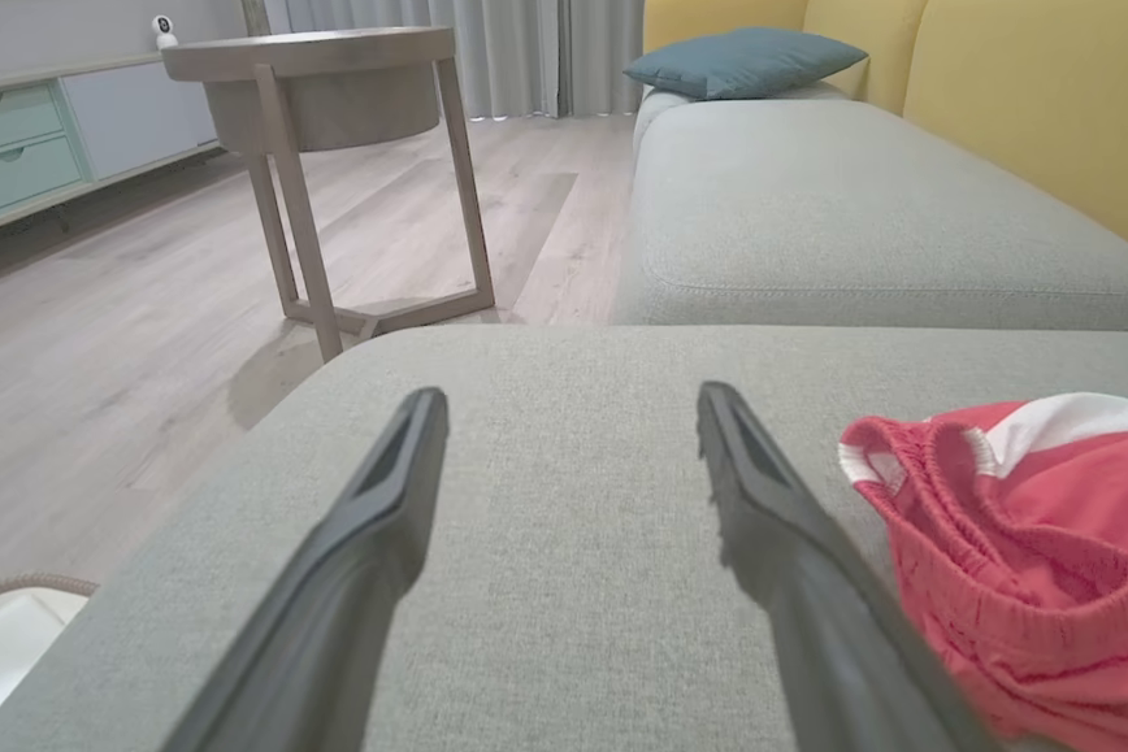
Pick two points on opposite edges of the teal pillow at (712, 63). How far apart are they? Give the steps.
Real size ≈ 64.3 cm
Opposite edges: (625, 68), (864, 57)
Apparent size = sqrt((864 - 625)^2 + (68 - 57)^2) = 239 px
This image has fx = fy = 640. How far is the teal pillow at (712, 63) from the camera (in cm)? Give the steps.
Depth = focal length * real size / apparent size = 640 * 64.3 / 239 = 172.2 cm
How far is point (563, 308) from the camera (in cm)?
139.1
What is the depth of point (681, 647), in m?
0.24
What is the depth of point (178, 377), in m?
1.20
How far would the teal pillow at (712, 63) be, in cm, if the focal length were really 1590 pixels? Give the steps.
Depth = focal length * real size / apparent size = 1590 * 64.3 / 239 = 427.8 cm
